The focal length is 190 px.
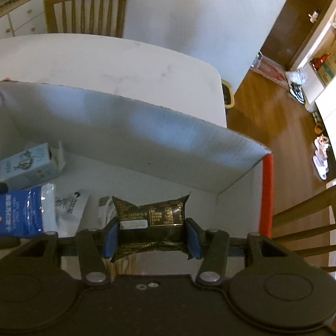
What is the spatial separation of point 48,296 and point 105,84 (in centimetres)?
31.2

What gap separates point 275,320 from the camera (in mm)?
32

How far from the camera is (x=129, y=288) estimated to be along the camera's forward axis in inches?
1.97

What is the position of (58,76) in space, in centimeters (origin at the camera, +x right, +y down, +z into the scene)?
(-18.8, -16.4, 26.9)

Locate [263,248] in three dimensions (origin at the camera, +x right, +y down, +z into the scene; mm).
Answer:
(46, 37, 78)

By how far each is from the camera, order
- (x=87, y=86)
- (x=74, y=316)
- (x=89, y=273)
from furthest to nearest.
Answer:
(x=87, y=86), (x=89, y=273), (x=74, y=316)

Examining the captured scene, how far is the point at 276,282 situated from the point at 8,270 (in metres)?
0.093

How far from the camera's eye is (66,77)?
0.895 ft

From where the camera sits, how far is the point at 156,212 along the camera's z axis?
4.89 inches

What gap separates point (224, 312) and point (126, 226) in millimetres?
90

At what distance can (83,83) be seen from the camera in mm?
276

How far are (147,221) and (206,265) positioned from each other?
0.064 m

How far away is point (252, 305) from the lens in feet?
0.131

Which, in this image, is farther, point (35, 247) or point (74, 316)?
point (35, 247)

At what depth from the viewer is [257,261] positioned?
6.2 cm

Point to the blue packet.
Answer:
(21,212)

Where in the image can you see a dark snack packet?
[151, 220]

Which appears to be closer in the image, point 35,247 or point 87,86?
point 35,247

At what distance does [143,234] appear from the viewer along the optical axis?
0.390ft
